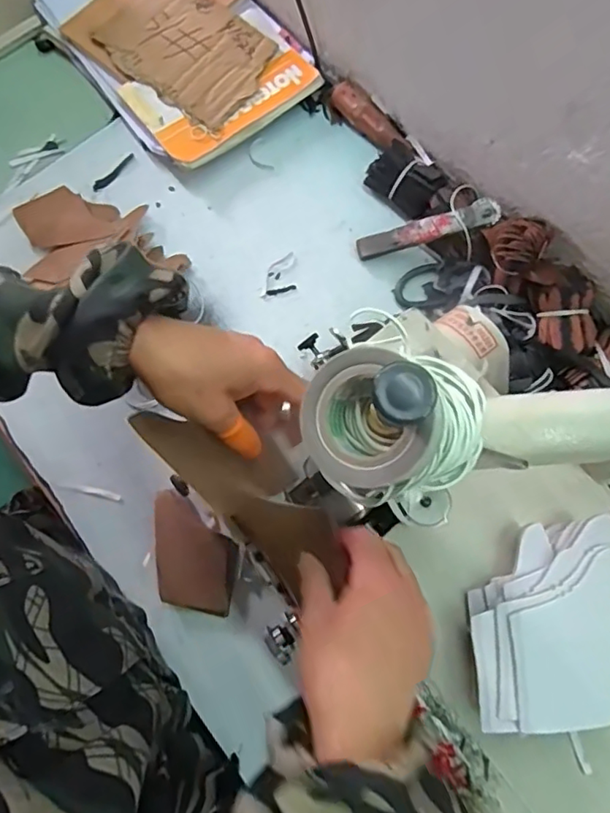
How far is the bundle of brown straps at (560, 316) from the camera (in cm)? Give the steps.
Edges: (564, 265), (564, 351)
True size across the line of sight ≈ 8.5 cm
Size in the image = 351 - 265 = 86 px
Focal length ≈ 560 px
Distance = focal length · true size / size in the image = 560 · 8.5 / 86 = 55.3 cm
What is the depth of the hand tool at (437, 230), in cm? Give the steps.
Edges: (356, 250), (501, 208)
True size across the line of sight ≈ 16.0 cm
Size in the image = √((501 - 356)² + (250 - 208)²) = 151 px
Distance = focal length · true size / size in the image = 560 · 16.0 / 151 = 59.3 cm
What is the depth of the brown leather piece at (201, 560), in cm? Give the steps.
Edges: (188, 495), (188, 610)
True size across the line of sight ≈ 10.8 cm
Size in the image = 610 - 495 = 115 px
Distance = focal length · true size / size in the image = 560 · 10.8 / 115 = 52.6 cm
